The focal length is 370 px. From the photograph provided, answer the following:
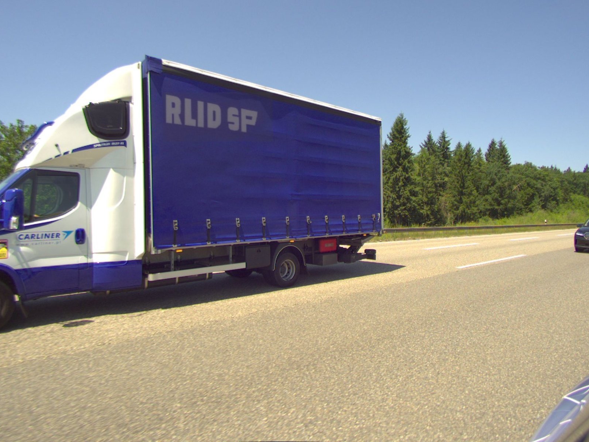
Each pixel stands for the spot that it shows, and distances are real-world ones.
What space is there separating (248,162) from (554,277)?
7.97 meters

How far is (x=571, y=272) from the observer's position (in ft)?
33.6

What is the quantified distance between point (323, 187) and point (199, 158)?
3.12 meters

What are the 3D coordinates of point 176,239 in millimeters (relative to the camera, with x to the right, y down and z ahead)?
(-1983, 296, 6078)

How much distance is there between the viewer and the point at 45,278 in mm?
4876

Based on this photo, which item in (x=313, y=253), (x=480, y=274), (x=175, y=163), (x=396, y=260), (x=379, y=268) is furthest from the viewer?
(x=396, y=260)

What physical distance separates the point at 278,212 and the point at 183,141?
2340mm

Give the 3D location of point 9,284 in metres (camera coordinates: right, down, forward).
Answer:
(-3.71, 0.79, 4.63)

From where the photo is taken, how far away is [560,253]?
15142 millimetres

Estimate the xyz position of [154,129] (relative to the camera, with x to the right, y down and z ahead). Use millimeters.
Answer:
(-2272, -1428, 5837)

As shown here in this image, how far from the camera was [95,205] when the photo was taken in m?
5.42

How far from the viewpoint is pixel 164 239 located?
19.5ft

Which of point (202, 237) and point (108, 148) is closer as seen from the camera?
point (108, 148)

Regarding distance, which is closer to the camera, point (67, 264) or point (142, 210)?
point (67, 264)

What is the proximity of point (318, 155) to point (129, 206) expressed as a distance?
13.7ft

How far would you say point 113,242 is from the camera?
18.2 feet

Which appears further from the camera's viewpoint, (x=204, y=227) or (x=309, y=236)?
(x=309, y=236)

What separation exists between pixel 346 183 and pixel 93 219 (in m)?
5.52

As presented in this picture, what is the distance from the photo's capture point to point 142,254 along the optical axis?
576 cm

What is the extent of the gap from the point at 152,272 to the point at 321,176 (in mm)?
4162

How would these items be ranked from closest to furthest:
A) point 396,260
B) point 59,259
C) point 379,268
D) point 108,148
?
1. point 59,259
2. point 108,148
3. point 379,268
4. point 396,260

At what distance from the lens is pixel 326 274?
31.0ft

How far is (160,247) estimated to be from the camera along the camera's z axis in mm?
5891
